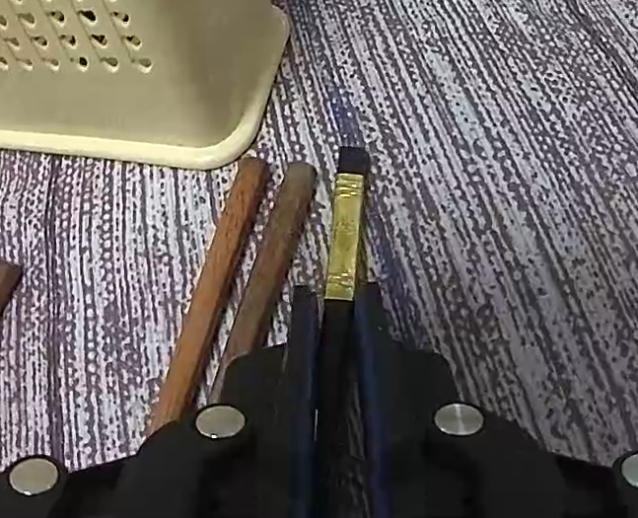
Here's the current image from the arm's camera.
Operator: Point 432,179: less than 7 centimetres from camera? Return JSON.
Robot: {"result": false}
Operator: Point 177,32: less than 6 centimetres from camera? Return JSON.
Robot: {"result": false}
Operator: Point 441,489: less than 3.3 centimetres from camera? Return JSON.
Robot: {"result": false}
